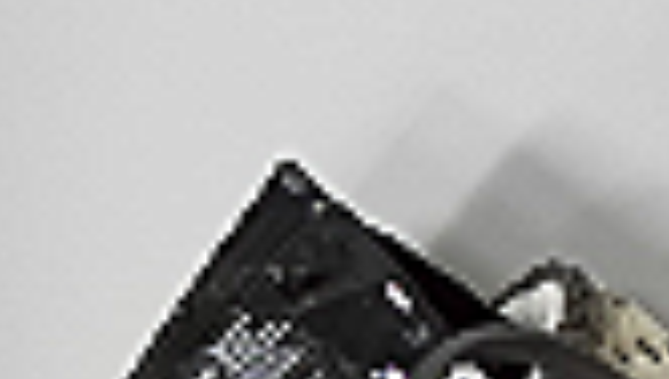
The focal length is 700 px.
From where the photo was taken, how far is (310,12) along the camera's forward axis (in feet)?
1.173

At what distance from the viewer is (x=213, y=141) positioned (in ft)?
1.387

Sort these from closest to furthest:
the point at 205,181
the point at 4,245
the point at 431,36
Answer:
the point at 431,36 → the point at 205,181 → the point at 4,245

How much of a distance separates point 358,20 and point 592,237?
0.501 feet

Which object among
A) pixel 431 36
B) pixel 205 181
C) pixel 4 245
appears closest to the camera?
pixel 431 36

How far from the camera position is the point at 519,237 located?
367 mm

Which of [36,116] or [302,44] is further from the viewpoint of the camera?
[36,116]

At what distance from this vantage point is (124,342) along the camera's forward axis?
1.875 feet

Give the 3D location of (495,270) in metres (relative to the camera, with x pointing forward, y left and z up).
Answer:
(0.382, -0.084, -0.043)

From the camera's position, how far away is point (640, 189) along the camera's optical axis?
13.02 inches

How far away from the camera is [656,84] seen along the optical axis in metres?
0.308

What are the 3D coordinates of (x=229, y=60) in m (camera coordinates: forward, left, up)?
(0.391, 0.058, 0.071)

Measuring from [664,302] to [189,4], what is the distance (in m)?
0.284

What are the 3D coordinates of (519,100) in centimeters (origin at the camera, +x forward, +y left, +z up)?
(33.5, -8.3, 3.9)

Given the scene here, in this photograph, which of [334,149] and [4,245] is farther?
[4,245]

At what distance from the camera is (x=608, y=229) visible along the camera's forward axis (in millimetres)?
346

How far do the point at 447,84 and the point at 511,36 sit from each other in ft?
0.122

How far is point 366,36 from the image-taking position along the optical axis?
351 millimetres

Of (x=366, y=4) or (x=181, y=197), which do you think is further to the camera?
(x=181, y=197)

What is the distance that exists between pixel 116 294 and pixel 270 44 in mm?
271

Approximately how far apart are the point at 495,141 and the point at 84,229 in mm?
322

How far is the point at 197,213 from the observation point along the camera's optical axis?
0.459 meters

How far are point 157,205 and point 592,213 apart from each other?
273 millimetres
